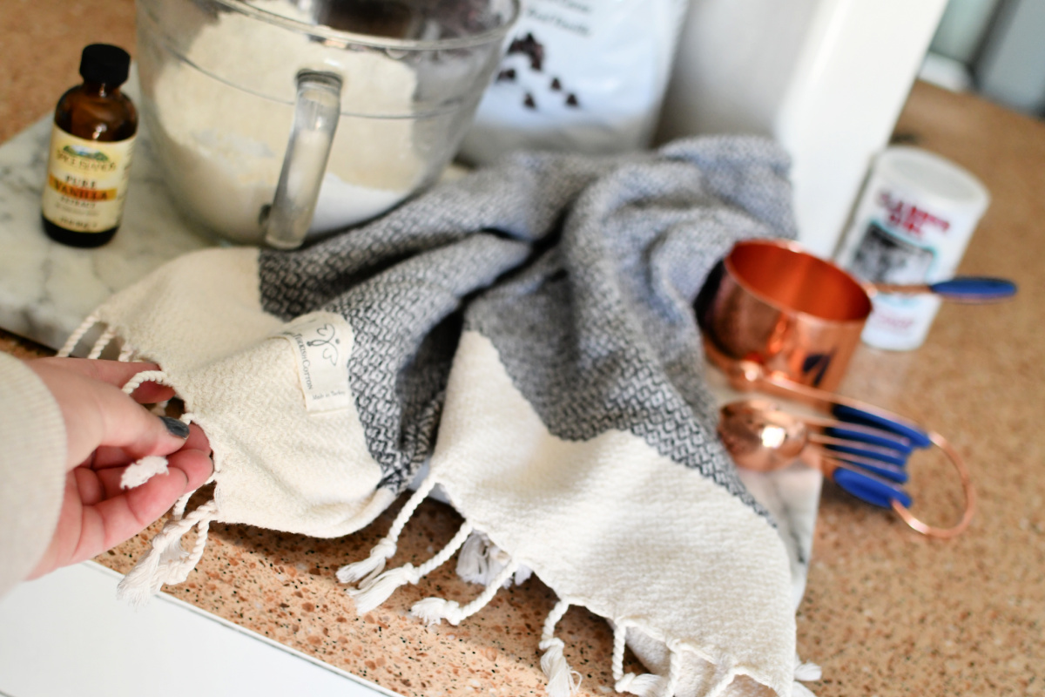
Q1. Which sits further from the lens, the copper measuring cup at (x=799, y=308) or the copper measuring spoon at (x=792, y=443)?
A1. copper measuring cup

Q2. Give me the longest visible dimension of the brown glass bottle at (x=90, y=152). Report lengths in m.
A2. 0.100

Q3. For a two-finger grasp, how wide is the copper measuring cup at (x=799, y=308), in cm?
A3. 8.1

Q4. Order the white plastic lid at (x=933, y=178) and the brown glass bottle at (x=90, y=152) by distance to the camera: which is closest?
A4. brown glass bottle

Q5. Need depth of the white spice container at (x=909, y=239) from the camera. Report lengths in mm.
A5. 851

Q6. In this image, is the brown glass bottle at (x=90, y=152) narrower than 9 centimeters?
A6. yes

